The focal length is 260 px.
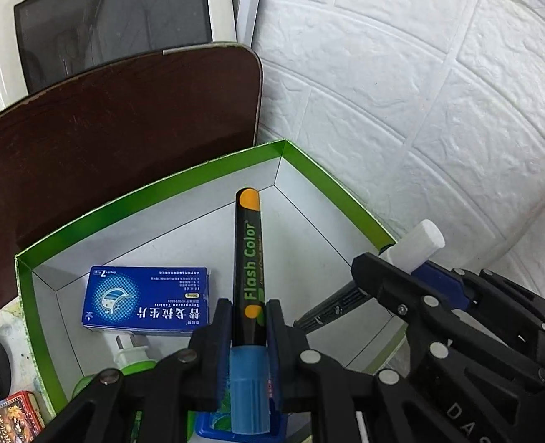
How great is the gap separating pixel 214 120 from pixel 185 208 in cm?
8.5

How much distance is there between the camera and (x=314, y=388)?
0.06 metres

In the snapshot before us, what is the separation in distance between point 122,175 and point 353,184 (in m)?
0.19

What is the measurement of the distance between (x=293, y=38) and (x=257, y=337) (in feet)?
0.76

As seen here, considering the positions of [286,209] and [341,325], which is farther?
[286,209]

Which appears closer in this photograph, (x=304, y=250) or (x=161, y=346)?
(x=161, y=346)

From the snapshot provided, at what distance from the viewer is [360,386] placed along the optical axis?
6.2 centimetres

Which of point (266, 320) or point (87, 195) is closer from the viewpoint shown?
point (266, 320)

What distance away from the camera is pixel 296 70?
205 mm

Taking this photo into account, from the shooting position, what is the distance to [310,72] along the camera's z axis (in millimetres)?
196

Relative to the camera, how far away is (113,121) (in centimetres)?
14.0

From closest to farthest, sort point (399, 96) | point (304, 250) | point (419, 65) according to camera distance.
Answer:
point (419, 65) < point (399, 96) < point (304, 250)

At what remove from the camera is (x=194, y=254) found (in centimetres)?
22.9

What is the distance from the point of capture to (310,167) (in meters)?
0.24

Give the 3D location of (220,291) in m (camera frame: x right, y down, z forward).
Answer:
(-0.045, 0.060, 0.212)

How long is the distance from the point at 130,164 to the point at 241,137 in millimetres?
109

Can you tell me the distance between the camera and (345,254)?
255mm

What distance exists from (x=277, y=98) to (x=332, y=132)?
70mm

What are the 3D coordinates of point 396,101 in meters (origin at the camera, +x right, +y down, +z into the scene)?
(0.091, -0.088, 0.157)

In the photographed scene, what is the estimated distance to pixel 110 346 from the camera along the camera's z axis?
15.8cm

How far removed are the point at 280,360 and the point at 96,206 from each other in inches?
7.17

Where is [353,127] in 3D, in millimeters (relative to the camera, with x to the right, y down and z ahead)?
(67, -79, 195)

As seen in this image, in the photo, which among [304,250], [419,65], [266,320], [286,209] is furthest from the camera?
[286,209]
